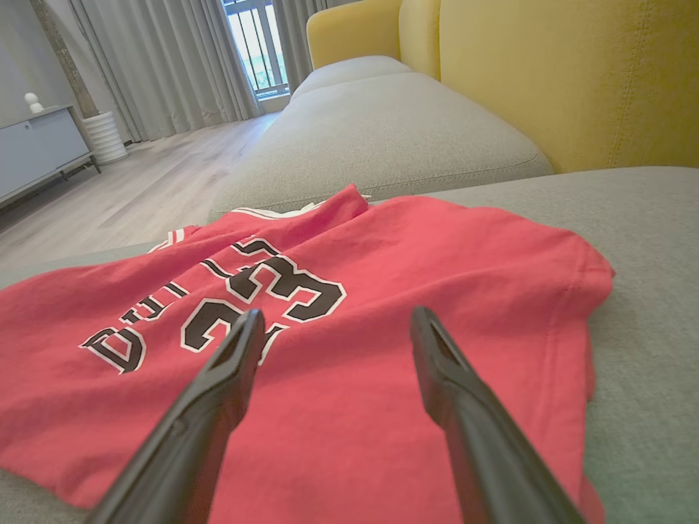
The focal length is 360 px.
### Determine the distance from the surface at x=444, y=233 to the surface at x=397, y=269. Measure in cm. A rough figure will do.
4 centimeters

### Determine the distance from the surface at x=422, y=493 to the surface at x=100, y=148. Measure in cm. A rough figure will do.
351 centimeters

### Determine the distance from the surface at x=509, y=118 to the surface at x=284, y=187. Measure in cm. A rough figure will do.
49 centimeters

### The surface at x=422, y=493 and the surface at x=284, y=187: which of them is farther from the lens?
the surface at x=284, y=187

